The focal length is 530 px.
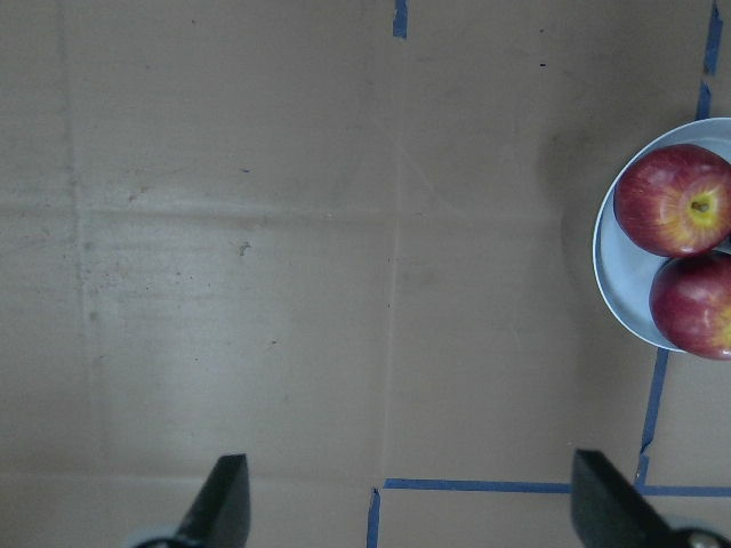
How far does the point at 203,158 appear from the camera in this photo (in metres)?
0.409

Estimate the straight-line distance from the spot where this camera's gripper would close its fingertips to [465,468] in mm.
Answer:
339

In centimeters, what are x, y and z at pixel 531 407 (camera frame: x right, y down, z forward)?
(14.2, 11.4, 45.9)

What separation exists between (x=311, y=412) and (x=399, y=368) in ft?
0.281

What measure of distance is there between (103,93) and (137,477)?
32.4cm

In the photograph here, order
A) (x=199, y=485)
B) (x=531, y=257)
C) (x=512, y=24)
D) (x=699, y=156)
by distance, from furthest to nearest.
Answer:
(x=199, y=485) → (x=531, y=257) → (x=512, y=24) → (x=699, y=156)

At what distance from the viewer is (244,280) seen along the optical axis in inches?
16.95

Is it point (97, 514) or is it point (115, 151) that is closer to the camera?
point (115, 151)

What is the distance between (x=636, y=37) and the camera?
39.4cm

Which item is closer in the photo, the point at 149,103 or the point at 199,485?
the point at 149,103

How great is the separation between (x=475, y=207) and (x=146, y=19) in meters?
0.283

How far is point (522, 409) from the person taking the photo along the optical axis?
459 millimetres

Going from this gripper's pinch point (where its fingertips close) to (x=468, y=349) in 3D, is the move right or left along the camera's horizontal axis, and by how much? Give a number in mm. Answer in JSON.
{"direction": "right", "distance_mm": 73}

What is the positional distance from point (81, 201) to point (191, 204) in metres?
0.085

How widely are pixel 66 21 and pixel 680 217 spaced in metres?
0.455

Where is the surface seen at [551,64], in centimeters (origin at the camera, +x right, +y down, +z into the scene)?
(13.8, -15.9, 39.7)

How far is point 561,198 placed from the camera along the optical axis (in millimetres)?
419

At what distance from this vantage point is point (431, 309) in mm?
438

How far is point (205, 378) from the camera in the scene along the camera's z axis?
449mm

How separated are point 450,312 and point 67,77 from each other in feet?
1.134

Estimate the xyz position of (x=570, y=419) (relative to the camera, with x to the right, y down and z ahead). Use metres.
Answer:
(0.177, 0.126, 0.462)

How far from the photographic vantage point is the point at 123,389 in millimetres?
449

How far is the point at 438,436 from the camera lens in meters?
0.464

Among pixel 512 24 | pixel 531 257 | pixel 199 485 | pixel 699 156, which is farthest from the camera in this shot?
pixel 199 485

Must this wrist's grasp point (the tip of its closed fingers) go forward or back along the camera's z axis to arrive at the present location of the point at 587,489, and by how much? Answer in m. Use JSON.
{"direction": "back", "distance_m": 0.027}

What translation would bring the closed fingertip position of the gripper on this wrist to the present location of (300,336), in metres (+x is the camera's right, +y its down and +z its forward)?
(-0.067, -0.007, 0.281)

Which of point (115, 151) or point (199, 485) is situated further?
point (199, 485)
